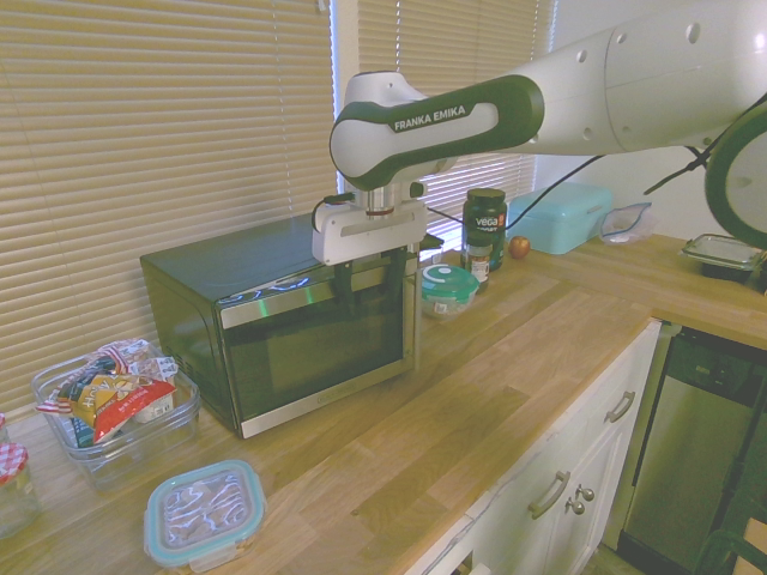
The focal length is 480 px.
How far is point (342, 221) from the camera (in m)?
0.670
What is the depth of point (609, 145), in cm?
42.9
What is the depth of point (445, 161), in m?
0.596
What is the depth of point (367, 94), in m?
0.615
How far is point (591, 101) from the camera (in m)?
0.404
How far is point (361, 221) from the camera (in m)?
0.692
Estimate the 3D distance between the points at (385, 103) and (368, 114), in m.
0.046
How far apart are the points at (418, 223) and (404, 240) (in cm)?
3.7
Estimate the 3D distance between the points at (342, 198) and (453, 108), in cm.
25.7
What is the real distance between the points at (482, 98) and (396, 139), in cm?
10.1
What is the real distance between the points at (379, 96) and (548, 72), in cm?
25.5
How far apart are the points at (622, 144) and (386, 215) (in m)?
0.345
